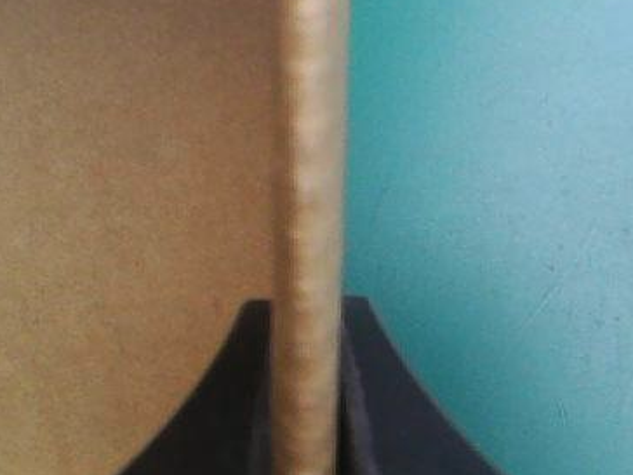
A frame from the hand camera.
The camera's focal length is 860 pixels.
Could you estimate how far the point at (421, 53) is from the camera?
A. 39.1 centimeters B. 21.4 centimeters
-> A.
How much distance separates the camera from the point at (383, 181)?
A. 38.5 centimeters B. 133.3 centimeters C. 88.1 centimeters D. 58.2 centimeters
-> A.
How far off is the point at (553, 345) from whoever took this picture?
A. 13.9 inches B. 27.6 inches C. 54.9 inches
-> A.
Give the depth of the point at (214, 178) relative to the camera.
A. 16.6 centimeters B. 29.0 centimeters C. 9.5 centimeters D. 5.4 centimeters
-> A.
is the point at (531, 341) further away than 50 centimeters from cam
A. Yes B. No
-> B.
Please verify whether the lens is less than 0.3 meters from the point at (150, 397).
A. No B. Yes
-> B.
